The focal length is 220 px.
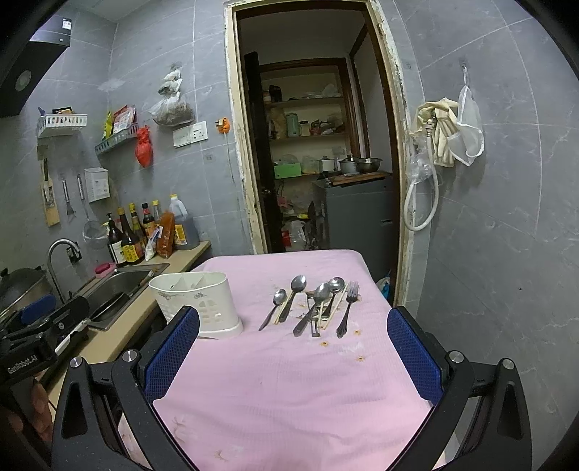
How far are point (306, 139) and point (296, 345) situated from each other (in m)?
2.110

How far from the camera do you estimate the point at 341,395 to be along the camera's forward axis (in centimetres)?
26.4

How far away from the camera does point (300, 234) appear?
192.3 centimetres

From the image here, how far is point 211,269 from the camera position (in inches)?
25.70

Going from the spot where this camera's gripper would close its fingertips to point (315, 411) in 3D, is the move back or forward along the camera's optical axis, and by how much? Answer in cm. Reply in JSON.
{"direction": "forward", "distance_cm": 11.5}

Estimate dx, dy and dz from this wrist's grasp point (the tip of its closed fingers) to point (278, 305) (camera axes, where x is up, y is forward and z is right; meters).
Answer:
(-0.106, 0.384, -0.031)

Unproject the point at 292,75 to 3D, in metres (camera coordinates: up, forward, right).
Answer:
(1.744, 1.818, 0.011)

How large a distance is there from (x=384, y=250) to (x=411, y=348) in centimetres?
146.4

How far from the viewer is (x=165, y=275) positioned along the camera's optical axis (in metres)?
0.437

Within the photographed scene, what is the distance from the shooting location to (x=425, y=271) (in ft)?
3.307

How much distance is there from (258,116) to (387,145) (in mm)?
1008

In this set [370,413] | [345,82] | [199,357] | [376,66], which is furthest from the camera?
[345,82]

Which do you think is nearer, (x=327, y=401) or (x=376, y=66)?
(x=327, y=401)

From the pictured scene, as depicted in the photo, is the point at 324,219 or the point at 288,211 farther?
the point at 288,211

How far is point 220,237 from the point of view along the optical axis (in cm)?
100.7

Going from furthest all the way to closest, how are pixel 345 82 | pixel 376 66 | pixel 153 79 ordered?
pixel 345 82
pixel 376 66
pixel 153 79

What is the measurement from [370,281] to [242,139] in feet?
2.459

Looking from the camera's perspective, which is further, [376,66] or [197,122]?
[376,66]

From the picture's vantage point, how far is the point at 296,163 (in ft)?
6.447

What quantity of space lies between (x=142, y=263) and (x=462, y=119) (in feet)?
4.419

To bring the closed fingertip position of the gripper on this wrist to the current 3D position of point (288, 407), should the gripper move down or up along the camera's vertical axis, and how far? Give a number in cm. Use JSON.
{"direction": "down", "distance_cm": 19.5}

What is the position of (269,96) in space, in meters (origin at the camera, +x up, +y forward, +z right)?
(1.459, 1.837, -0.210)

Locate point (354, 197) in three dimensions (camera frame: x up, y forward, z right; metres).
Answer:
(0.282, 1.282, 0.382)

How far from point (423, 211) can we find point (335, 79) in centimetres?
180.2

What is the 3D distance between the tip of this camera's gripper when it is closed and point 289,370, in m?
0.260

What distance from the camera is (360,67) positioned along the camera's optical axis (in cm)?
140.4

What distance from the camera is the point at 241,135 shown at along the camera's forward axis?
0.852 metres
